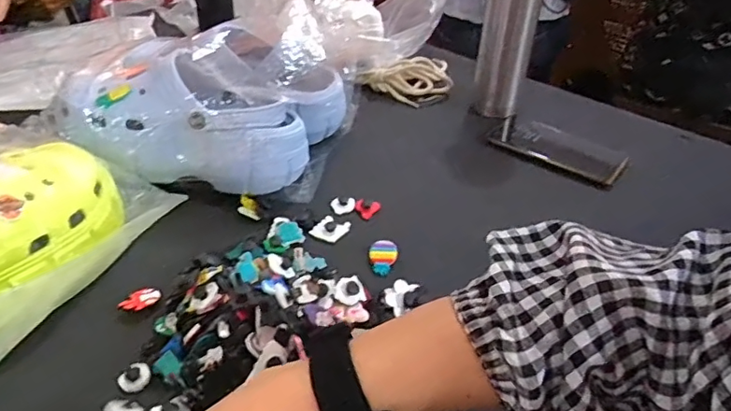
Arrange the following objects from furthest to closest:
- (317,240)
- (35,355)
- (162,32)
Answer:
(162,32), (317,240), (35,355)

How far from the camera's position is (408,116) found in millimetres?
701

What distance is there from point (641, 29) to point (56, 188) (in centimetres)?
150.2

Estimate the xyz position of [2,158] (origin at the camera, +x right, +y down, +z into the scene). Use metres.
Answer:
(-0.297, -0.039, 0.436)

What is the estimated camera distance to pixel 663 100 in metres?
1.502

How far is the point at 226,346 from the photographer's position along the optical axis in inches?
14.63

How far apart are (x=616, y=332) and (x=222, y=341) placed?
25.0 cm

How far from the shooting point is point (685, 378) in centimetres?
23.7

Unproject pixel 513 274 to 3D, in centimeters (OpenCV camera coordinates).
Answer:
(7.3, 3.3, 27.0)

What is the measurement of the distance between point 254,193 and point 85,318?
0.183 meters

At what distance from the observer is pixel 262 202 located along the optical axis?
542mm

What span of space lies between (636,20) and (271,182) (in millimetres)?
1355

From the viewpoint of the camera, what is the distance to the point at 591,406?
240 mm

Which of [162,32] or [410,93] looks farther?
[162,32]

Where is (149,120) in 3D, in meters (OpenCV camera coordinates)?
(-0.207, -0.082, 0.511)

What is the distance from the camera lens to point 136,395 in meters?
0.376

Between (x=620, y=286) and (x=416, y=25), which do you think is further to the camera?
(x=416, y=25)

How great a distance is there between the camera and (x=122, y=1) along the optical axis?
51.60 inches

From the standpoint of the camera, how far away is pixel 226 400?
10.68 inches

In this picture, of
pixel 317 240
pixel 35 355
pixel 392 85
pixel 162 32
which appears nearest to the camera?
pixel 35 355

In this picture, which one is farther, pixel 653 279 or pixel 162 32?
pixel 162 32

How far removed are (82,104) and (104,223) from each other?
0.143 m

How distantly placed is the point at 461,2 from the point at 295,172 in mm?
1016
